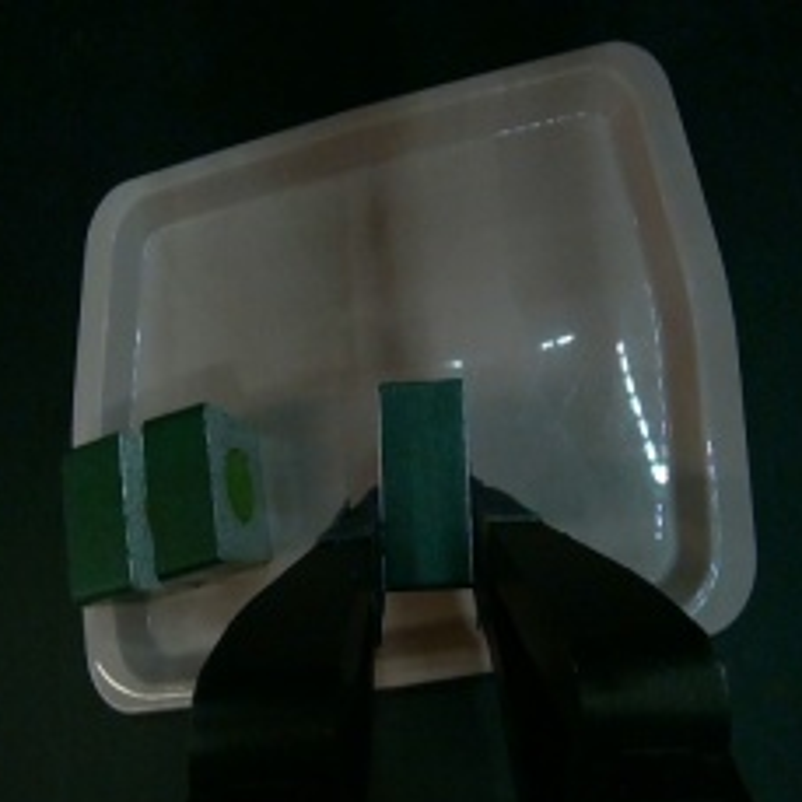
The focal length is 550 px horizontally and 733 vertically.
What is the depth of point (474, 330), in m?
0.19
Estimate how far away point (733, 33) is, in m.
0.20
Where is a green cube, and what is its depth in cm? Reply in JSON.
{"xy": [204, 478], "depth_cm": 16.5}
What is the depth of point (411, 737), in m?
0.18
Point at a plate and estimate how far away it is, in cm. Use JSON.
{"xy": [537, 236], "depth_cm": 19.3}
